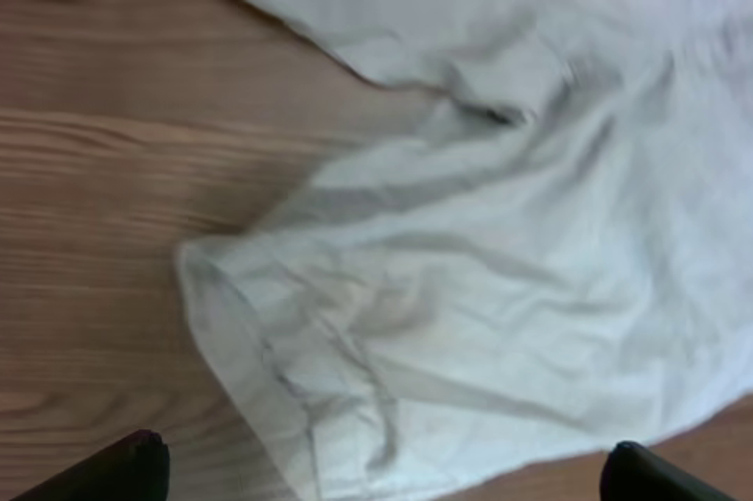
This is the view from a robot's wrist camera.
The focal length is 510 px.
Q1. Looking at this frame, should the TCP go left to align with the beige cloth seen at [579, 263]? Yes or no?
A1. No

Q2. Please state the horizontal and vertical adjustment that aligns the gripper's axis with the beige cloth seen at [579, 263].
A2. Right: 12.8 centimetres, down: 6.6 centimetres

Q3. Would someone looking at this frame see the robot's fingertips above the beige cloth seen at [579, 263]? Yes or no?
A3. No

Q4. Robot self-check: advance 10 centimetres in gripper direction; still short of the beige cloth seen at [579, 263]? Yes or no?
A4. Yes

